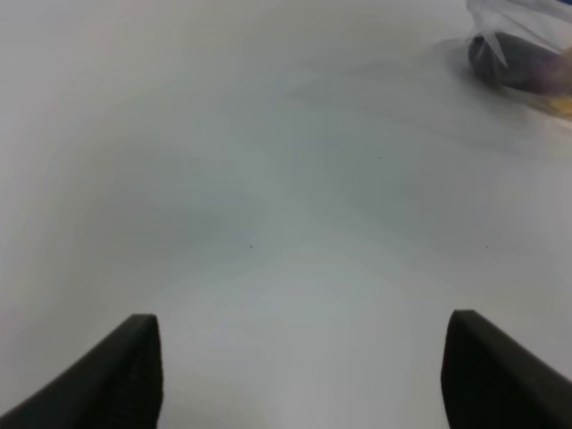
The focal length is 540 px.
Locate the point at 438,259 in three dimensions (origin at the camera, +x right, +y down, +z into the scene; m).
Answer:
(0.108, 0.031, 0.399)

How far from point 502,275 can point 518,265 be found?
0.017m

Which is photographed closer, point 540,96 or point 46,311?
point 46,311

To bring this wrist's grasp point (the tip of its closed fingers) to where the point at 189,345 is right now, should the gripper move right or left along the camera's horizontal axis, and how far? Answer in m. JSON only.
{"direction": "left", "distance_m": 0.068}

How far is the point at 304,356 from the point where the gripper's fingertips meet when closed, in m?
0.228

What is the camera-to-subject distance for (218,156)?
0.444m

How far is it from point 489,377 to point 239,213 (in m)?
0.321

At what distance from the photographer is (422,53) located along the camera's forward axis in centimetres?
55.4

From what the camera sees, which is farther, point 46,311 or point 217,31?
point 217,31

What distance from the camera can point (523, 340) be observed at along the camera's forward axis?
365mm

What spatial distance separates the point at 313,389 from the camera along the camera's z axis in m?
0.332

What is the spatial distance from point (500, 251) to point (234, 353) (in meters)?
0.212

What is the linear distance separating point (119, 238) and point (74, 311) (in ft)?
0.200

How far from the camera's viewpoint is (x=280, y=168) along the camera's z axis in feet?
1.449

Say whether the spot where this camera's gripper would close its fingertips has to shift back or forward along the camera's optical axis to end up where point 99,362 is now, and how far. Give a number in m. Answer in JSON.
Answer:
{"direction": "back", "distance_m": 0.027}

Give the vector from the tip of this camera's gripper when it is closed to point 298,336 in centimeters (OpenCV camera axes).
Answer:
(0.2, 4.7, 22.9)

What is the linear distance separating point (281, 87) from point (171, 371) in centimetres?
28.3

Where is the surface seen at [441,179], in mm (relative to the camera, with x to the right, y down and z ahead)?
(124, -32, 449)

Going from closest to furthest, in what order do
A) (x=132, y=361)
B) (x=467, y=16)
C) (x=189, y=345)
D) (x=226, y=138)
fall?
(x=132, y=361), (x=189, y=345), (x=226, y=138), (x=467, y=16)

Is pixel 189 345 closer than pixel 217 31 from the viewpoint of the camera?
Yes

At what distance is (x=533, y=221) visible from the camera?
429mm

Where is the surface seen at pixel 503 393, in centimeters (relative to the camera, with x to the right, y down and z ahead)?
(3.7, 3.1, 9.5)

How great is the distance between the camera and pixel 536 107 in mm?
513

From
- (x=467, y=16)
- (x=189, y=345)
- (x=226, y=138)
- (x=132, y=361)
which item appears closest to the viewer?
(x=132, y=361)

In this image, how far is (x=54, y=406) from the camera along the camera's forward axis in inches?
3.31

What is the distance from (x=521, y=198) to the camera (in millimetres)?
442
